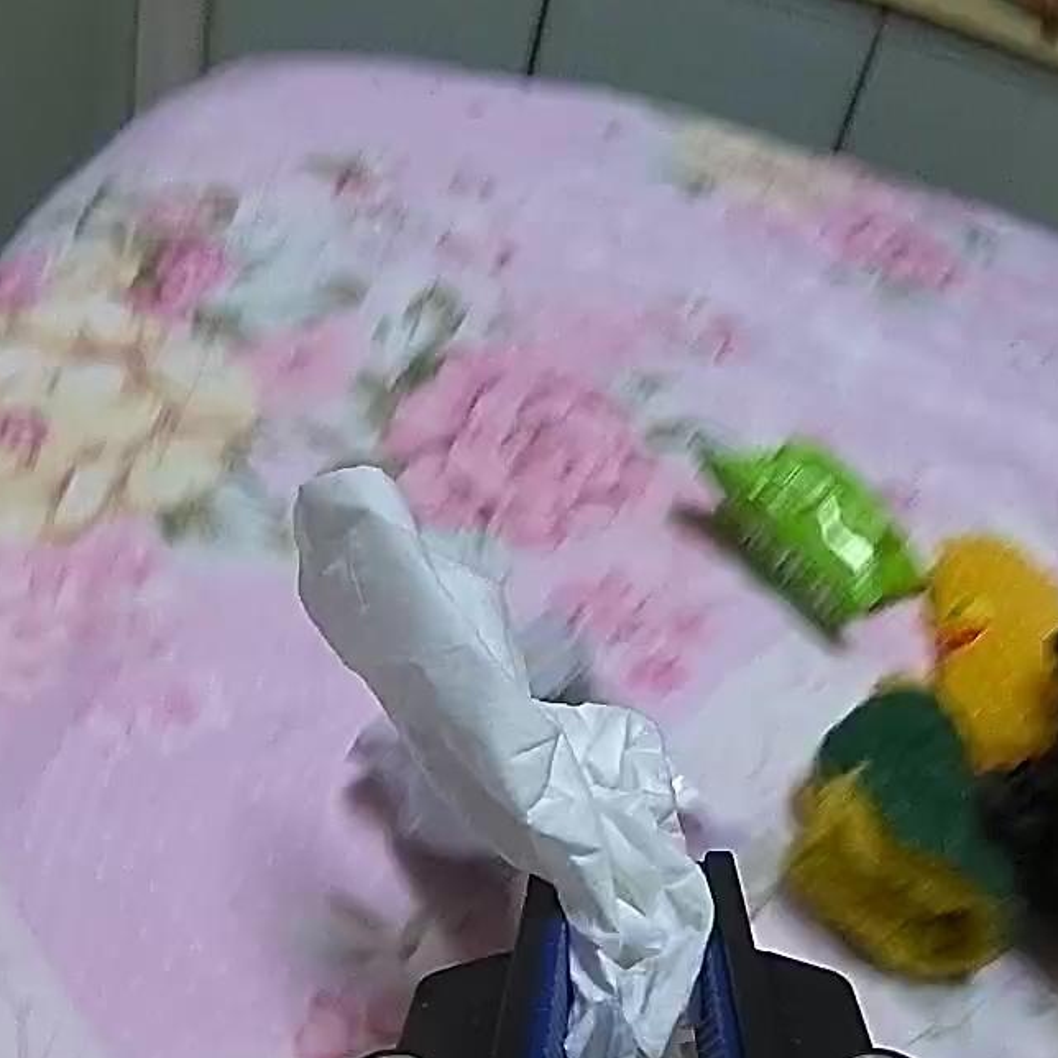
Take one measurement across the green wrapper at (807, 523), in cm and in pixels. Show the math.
Physical span ≈ 5.3 cm
Edge pixels: (744, 453), (882, 605)
Span in pixels = sqrt((882 - 744)^2 + (605 - 453)^2) = 205 px
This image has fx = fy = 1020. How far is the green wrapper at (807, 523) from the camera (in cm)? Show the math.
Distance from the camera = focal length * physical span / span in pixels = 1020 * 5.3 / 205 = 26.4 cm
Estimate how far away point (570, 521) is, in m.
0.261
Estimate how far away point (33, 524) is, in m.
0.216
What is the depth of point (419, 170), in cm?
37.8
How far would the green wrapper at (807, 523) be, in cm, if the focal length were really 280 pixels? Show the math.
Distance from the camera = focal length * physical span / span in pixels = 280 * 5.3 / 205 = 7.2 cm
